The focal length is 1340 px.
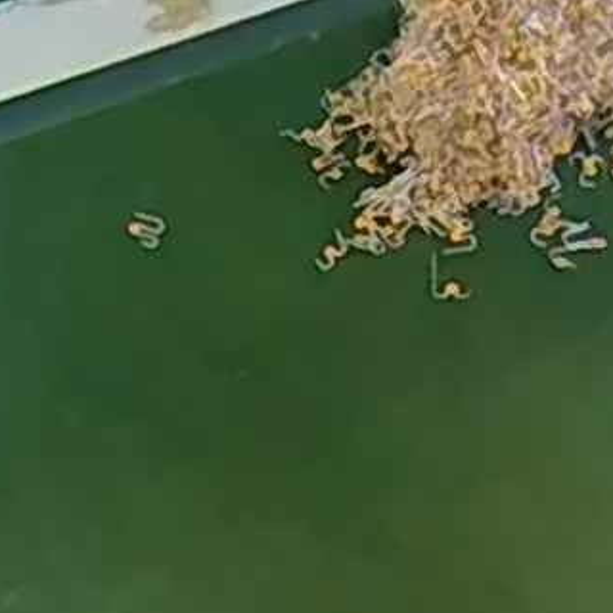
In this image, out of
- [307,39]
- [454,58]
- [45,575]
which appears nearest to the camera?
[45,575]

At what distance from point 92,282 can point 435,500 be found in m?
0.126

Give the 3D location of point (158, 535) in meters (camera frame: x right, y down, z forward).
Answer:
(-0.040, 0.061, 0.354)

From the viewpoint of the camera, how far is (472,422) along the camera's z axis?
14.71 inches

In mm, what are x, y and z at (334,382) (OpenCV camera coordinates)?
(8, 22, 383)

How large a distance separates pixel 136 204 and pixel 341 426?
0.105 metres

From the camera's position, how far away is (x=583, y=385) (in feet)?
1.252

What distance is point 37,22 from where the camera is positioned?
48.1 cm

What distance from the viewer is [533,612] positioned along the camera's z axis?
33.8cm

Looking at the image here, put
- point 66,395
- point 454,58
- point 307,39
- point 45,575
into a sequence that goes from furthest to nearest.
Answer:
point 307,39, point 454,58, point 66,395, point 45,575

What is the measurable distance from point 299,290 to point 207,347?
3.4cm

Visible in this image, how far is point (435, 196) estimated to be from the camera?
0.423 metres

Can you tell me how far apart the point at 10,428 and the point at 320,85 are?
0.165 meters

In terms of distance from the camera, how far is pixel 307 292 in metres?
0.404

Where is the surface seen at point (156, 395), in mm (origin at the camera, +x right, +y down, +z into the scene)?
(-43, 26, 382)

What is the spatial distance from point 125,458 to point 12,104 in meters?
0.150

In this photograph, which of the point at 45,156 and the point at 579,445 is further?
the point at 45,156

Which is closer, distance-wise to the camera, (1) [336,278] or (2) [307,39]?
(1) [336,278]

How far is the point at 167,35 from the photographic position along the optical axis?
1.574 ft

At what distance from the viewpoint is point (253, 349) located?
0.391 metres

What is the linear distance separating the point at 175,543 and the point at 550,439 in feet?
0.351

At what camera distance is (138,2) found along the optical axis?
48.9 cm

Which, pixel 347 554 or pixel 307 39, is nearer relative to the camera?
pixel 347 554
